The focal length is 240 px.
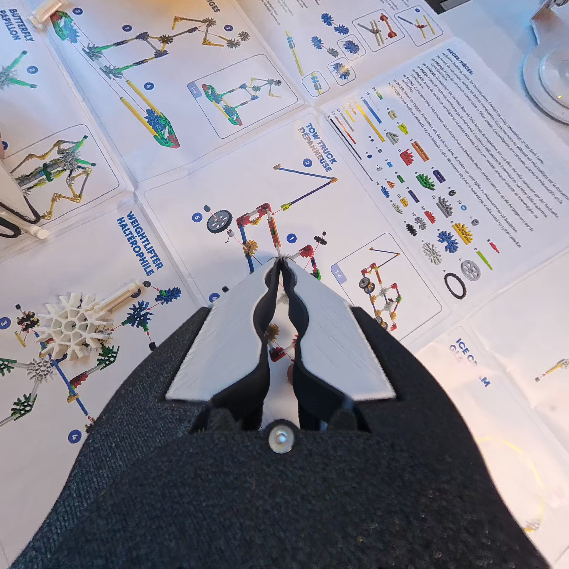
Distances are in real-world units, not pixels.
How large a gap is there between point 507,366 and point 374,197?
0.144m

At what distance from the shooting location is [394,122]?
7.37 inches

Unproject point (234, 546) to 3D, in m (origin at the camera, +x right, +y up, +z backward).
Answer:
(-0.008, -0.042, -0.038)

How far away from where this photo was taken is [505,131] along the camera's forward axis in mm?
188

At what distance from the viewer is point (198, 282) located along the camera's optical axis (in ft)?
0.501

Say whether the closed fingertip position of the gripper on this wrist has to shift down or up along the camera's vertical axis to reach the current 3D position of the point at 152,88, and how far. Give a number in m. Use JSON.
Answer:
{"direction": "up", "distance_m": 0.129}

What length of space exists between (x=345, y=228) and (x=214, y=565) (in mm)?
164

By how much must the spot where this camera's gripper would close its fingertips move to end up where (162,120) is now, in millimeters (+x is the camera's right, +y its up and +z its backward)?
(-87, 103, -19)

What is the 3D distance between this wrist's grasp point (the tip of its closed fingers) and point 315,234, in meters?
0.032

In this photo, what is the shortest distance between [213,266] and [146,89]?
143 mm

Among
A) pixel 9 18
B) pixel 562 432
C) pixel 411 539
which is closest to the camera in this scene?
pixel 411 539

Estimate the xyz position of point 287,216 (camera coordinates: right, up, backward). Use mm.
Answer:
(2, 48, -166)

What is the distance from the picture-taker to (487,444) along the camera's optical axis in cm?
14.7

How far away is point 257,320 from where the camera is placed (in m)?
0.091

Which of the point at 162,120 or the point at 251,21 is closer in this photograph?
the point at 162,120

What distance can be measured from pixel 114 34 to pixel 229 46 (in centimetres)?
8.5

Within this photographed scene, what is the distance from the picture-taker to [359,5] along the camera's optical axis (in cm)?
20.4

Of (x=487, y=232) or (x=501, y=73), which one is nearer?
(x=487, y=232)

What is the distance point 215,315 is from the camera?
0.091 metres

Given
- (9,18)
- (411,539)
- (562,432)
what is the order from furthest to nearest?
(9,18) → (562,432) → (411,539)

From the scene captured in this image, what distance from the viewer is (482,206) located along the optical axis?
0.583 feet

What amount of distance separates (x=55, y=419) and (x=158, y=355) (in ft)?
0.381

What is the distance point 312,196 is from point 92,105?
0.168m

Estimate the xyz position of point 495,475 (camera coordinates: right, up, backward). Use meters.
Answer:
(0.126, -0.115, -0.143)

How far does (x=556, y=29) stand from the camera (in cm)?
21.4

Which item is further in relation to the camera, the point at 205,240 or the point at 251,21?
the point at 251,21

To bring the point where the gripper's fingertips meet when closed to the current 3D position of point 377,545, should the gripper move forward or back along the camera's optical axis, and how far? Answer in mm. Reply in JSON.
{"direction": "back", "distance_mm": 114}
